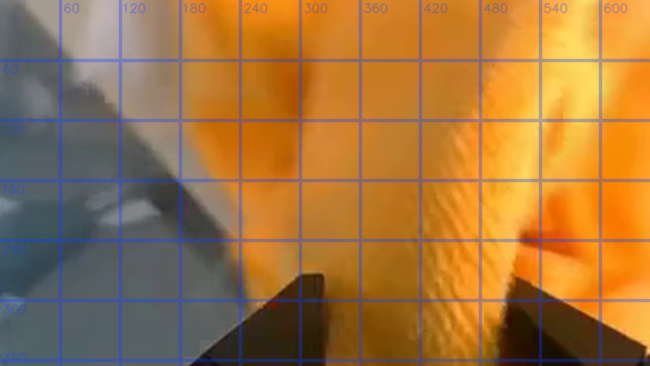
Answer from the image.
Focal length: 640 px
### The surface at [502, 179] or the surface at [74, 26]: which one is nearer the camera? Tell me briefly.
It's the surface at [502, 179].

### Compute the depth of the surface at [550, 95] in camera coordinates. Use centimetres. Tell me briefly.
Looks like 10.1 centimeters.

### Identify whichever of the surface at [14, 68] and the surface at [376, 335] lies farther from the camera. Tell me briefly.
The surface at [14, 68] is farther.

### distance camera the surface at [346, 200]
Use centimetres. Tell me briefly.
I'd estimate 11.6 centimeters.

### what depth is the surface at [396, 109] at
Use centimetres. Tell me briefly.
The camera is 11.5 centimeters from the surface at [396, 109].

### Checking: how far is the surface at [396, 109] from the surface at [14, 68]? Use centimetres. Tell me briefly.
Approximately 28.1 centimeters.

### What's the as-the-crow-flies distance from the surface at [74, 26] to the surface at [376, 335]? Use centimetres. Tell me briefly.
About 26.7 centimeters.

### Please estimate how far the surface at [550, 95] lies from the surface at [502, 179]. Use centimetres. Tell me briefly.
Straight line: 1.7 centimeters.

